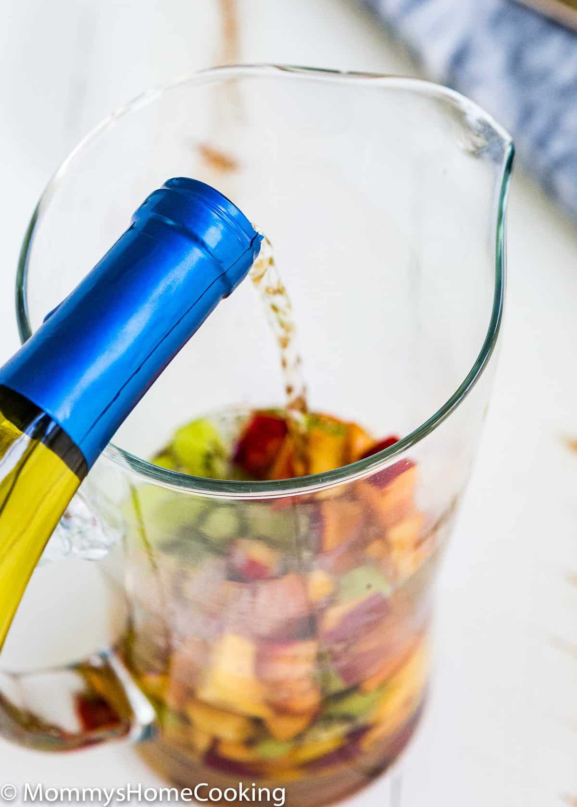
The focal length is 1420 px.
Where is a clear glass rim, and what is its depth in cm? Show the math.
Position in the image: (351, 468)
Endpoints: (246, 496), (327, 73)
Span in the image = √((327 − 246)² + (496 − 73)²) = 431 px
Physical span ≈ 11.0 cm
Depth = focal length × physical span / span in the image = 1420 × 11.0 / 431 = 36.2 cm
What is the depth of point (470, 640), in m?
0.505
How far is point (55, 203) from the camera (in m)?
0.399
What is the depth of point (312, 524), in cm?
36.6
